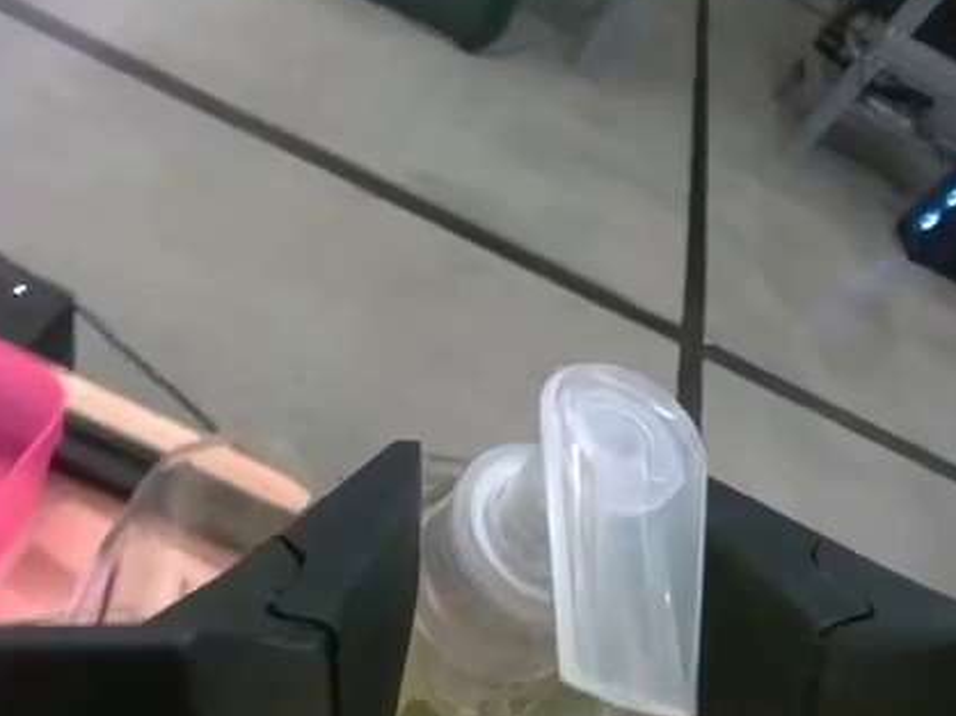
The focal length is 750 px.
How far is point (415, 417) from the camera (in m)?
1.536
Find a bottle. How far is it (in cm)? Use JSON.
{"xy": [502, 689], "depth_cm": 9.6}
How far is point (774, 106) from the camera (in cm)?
328.3
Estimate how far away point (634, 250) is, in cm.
220.7
